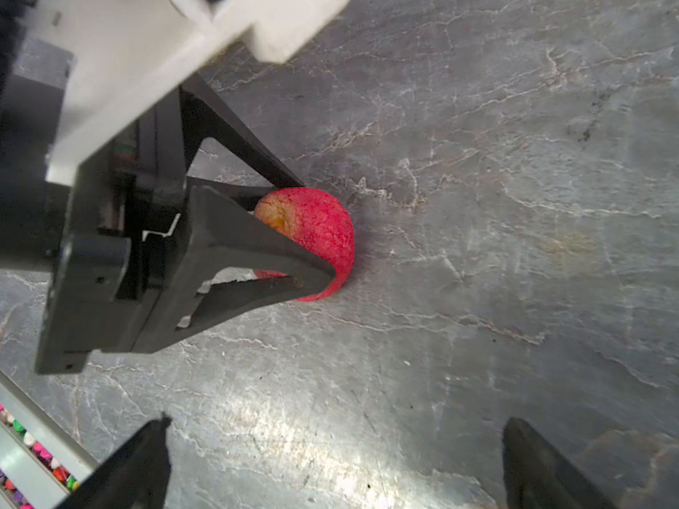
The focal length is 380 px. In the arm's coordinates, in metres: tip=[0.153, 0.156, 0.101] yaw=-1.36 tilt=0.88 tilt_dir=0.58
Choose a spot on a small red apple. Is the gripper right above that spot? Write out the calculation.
Small red apple: pixel (307, 215)
Where the gripper would land: (409, 406)
Error right in the image: about -0.032 m
Error up in the image: about 0.076 m
Image right, in the arm's axes = (cos(yaw), sin(yaw)) = (cos(-1.36), sin(-1.36)) = (0.209, -0.978)
Image up, in the arm's axes = (-sin(yaw), cos(yaw)) = (0.978, 0.209)
Move = error right * image right + error up * image up = -0.032 * (0.209, -0.978) + 0.076 * (0.978, 0.209) = (0.068, 0.047) m
Target = tip + move = (0.153, 0.156) + (0.068, 0.047) = (0.221, 0.203) m
Length of the move = sqrt(0.068^2 + 0.047^2) = 0.083 m
Lined up (within 0.02 m)? 0.083 >= 0.02, so no
